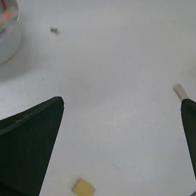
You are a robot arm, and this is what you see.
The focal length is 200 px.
(1) my fingertips and the eraser seen at (84, 187): how far apart? Reply in plain English.
Solution: The eraser seen at (84, 187) is located 10 inches from the end effector's fingertips.
